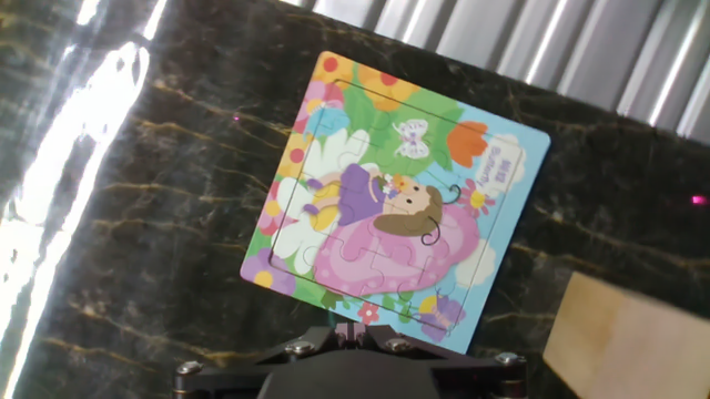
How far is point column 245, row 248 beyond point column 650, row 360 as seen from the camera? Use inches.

2.4 inches

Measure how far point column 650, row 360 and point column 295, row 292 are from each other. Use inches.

7.7 inches

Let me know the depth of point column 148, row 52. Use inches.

12.1 inches

